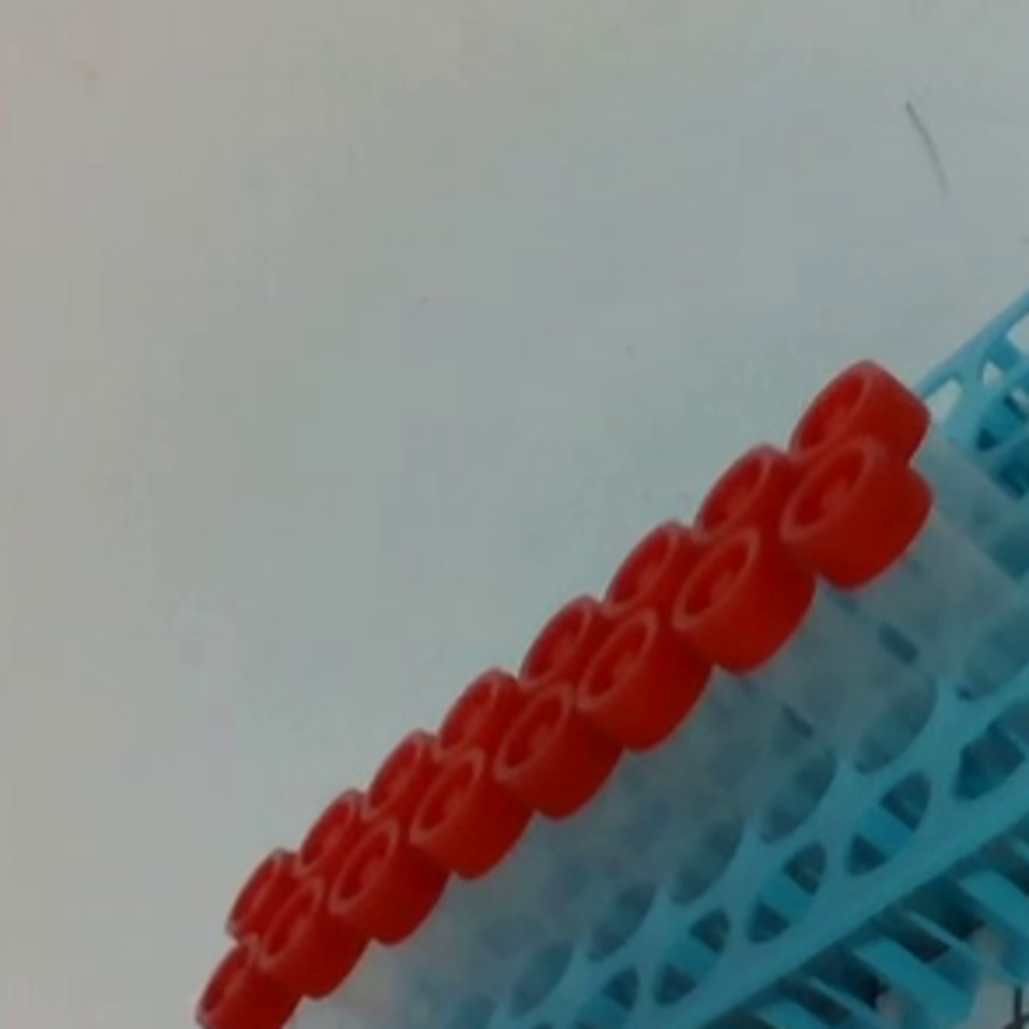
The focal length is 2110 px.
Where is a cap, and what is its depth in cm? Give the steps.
Position in the image: (747, 596)
Edges: (703, 654), (781, 550)
Apparent span = sqrt((781 - 703)^2 + (654 - 550)^2) = 130 px
Physical span ≈ 2.4 cm
Distance = focal length * physical span / apparent span = 2110 * 2.4 / 130 = 39.0 cm
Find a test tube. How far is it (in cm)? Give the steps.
Position in the image: (862, 523)
Edges: (808, 465), (1013, 670)
Apparent span = sqrt((1013 - 808)^2 + (670 - 465)^2) = 290 px
Physical span ≈ 5.5 cm
Distance = focal length * physical span / apparent span = 2110 * 5.5 / 290 = 40.0 cm
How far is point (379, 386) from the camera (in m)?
0.602
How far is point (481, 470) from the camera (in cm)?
62.0
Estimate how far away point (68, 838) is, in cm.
73.8
